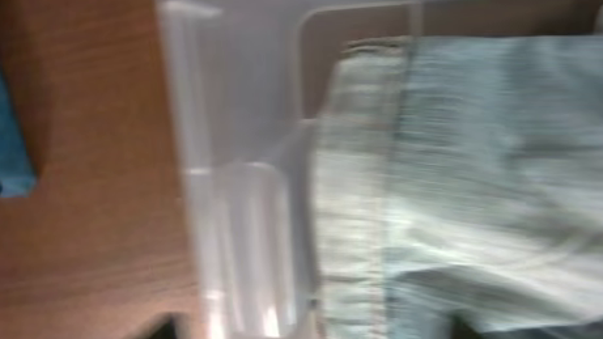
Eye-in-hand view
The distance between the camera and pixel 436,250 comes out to 0.200 metres.
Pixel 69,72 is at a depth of 0.306 metres.
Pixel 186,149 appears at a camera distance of 0.302 metres.
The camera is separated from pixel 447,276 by 0.201 metres.
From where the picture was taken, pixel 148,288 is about 0.335 metres away.
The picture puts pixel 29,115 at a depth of 0.320 metres.
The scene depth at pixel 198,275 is 0.324 metres.
